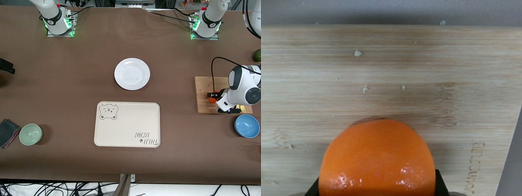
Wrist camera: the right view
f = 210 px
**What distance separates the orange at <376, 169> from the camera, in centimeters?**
The camera is 10.8 cm from the orange at <376, 169>.

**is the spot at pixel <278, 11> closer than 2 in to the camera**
no

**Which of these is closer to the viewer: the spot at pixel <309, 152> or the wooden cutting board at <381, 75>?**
Going with the wooden cutting board at <381, 75>.

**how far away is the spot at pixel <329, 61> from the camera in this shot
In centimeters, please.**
Approximately 13.4 cm.

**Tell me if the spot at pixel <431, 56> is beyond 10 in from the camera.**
no

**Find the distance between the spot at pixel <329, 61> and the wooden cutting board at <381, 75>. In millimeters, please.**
approx 35 mm

